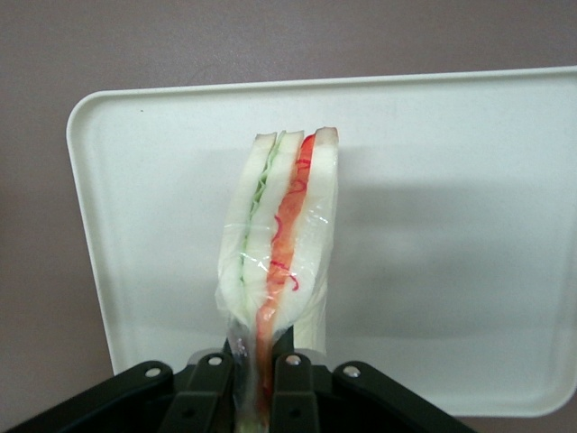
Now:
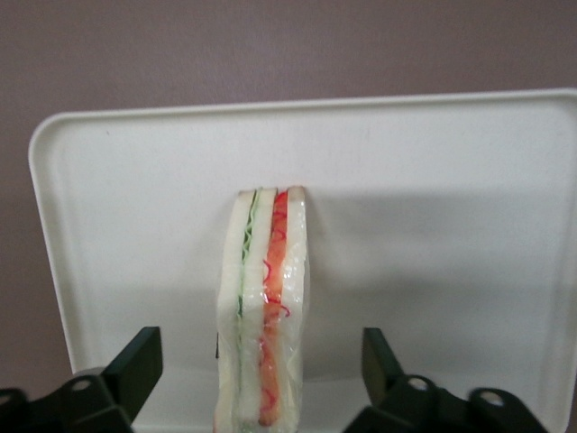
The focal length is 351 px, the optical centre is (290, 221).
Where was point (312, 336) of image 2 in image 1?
[337, 304]
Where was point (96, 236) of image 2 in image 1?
[130, 212]
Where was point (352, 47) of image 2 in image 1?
[380, 26]
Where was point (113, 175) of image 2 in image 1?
[147, 152]
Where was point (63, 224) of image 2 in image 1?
[98, 200]
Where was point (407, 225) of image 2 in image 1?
[430, 198]
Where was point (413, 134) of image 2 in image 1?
[437, 111]
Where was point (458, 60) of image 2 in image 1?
[482, 39]
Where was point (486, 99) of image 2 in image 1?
[508, 76]
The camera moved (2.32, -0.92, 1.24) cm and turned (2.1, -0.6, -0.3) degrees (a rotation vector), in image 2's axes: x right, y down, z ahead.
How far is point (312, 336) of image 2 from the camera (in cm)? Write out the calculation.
Match in image 1: (337, 304)
Lens distortion: small
Without the rotation = (337, 304) rotated by (-2.1, 0.6, 0.3) degrees = (341, 318)
Parallax in x = 341 − 312 = 29 px
Pixels from centre = 341 − 290 = 51 px
Depth = (focal length × move right − pixels from centre × move ahead) ÷ parallax = (351 × 2.32 − 51 × 1.24) ÷ 29 = (814.32 − 63.24) ÷ 29 = 751.08 ÷ 29 = 25.9 cm
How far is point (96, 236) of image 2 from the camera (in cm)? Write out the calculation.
Match in image 1: (130, 212)
Lens distortion: small
Without the rotation = (130, 212) rotated by (-2.1, 0.6, 0.3) degrees = (134, 224)
Parallax in x = 134 − 96 = 38 px
Pixels from centre = 134 − 290 = -156 px
Depth = (focal length × move right − pixels from centre × move ahead) ÷ parallax = (351 × 2.32 − (-156) × 1.24) ÷ 38 = (814.32 − (-193.44)) ÷ 38 = 1007.76 ÷ 38 = 26.5 cm
